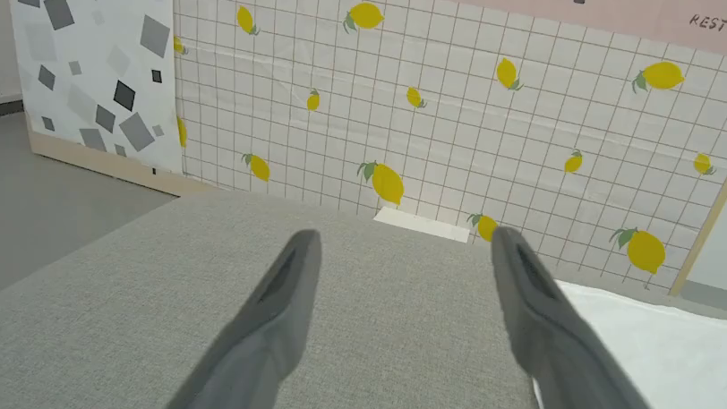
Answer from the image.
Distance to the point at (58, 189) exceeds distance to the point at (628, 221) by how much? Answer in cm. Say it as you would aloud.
Thirty-nine centimetres
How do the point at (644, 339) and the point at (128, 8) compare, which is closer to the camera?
The point at (644, 339)
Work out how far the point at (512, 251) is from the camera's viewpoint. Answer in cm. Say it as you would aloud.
Ten centimetres
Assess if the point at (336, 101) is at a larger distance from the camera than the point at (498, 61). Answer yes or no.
Yes
